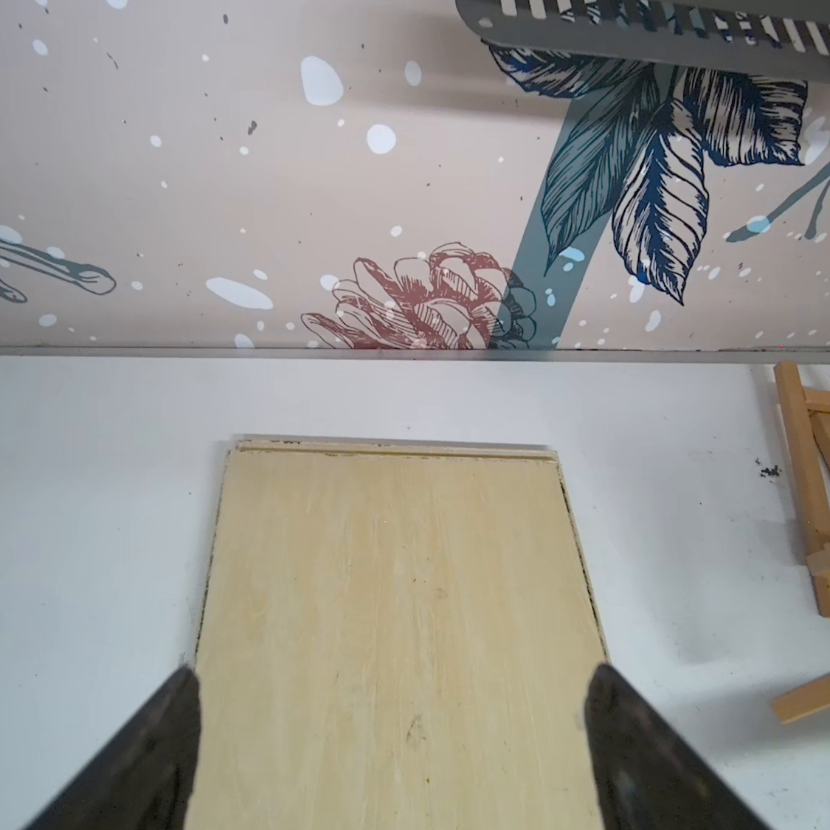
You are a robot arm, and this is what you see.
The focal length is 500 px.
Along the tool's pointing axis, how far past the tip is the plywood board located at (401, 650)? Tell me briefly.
181 mm.
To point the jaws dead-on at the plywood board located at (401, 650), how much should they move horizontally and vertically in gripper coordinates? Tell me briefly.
Shift 8 mm right and 218 mm down.
